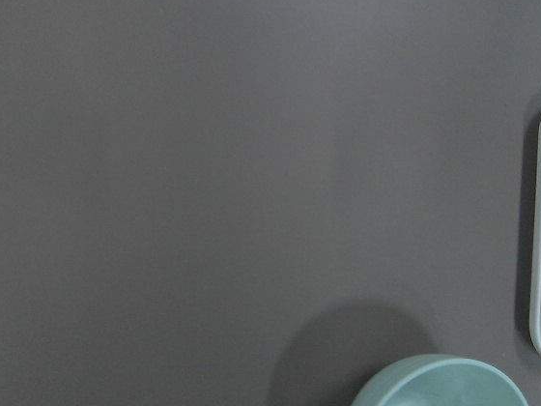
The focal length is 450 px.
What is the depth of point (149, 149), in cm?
28.8
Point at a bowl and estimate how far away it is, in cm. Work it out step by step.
Pixel: (425, 379)
Edge pixels: (370, 380), (510, 380)
Apparent span = 510 - 370 = 140 px
Real span ≈ 9.0 cm
Distance from the camera = focal length × real span / apparent span = 450 × 9.0 / 140 = 28.9 cm
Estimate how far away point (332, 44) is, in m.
0.323
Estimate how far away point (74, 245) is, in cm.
27.4
